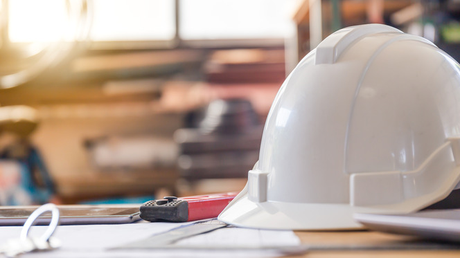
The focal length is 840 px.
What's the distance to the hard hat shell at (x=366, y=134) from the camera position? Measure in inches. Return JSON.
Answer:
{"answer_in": 26.7}
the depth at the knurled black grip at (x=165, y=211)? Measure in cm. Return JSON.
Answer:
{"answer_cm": 75.2}
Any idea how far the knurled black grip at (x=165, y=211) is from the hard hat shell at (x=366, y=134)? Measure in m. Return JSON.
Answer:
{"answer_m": 0.200}
